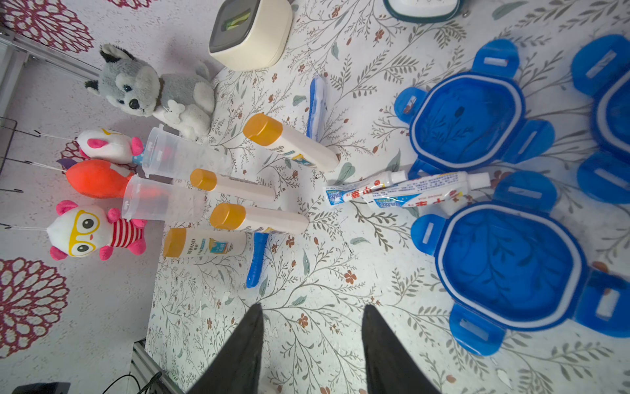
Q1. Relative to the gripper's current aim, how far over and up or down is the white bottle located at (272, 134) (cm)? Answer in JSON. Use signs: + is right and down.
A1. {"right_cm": -4.0, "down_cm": -4.1}

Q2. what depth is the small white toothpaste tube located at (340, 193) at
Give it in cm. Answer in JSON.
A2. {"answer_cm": 25.6}

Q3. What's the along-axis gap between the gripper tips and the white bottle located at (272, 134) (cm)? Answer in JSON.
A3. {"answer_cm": 14.7}

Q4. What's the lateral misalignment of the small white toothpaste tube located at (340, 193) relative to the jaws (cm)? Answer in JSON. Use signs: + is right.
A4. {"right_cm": 3.0}

